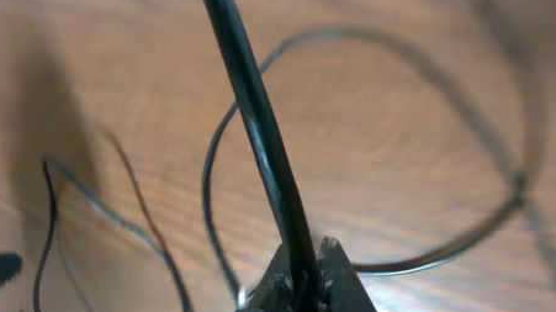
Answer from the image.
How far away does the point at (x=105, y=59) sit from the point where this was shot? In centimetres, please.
39.4 cm
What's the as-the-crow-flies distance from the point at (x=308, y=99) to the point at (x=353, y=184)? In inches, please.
2.9 in
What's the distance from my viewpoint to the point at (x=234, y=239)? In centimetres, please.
32.5 cm
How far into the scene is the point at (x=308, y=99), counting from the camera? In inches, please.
12.1 in
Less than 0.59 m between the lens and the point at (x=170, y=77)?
yes
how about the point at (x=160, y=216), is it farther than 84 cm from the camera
no
